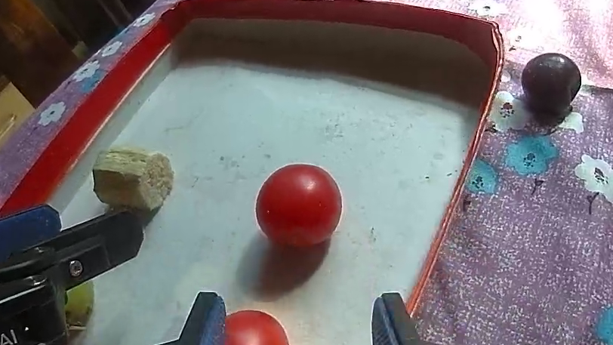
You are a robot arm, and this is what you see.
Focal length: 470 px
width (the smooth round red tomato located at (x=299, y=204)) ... 0.031 m
